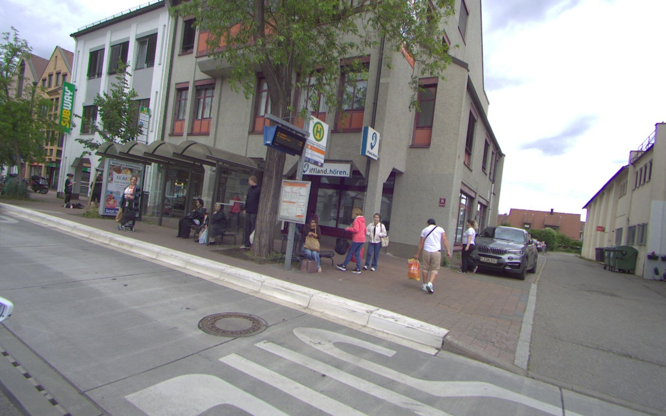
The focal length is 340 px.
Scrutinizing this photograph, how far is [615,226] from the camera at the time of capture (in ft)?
82.6

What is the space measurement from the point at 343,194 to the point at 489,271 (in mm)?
7396

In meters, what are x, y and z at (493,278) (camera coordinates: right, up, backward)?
(4.91, -1.82, -10.58)

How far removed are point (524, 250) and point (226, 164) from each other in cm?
962

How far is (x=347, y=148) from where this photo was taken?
11.5 meters

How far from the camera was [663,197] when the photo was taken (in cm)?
1605

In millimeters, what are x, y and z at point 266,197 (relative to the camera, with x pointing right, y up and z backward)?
(-1689, 478, -8559)

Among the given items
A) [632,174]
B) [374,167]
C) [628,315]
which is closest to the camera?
[628,315]

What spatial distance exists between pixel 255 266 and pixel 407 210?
22.5ft

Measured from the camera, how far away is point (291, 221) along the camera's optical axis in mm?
7511

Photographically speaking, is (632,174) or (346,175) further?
(632,174)

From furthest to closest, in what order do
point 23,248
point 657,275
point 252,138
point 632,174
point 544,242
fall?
1. point 544,242
2. point 632,174
3. point 657,275
4. point 252,138
5. point 23,248

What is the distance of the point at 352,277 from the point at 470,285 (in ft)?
10.6

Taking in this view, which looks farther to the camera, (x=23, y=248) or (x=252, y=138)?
(x=252, y=138)

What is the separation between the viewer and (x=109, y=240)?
8.39 meters

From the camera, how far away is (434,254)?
7129mm

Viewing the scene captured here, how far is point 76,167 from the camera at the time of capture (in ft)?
74.0

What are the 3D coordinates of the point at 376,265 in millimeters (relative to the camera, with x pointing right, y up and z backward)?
(1111, -1224, -9050)

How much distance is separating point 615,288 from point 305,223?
1125 centimetres

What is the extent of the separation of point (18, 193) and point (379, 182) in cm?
1929

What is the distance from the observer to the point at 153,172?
56.1 ft

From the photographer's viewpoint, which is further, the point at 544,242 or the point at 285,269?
the point at 544,242

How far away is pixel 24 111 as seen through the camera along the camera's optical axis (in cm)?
1736
